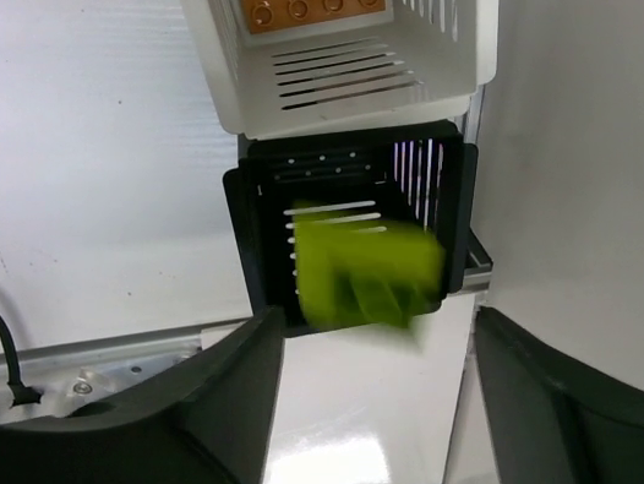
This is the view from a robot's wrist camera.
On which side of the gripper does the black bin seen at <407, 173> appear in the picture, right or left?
right

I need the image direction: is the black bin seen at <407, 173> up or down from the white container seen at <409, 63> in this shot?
down

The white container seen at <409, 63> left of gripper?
No

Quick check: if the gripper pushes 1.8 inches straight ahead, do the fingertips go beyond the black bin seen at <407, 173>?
No

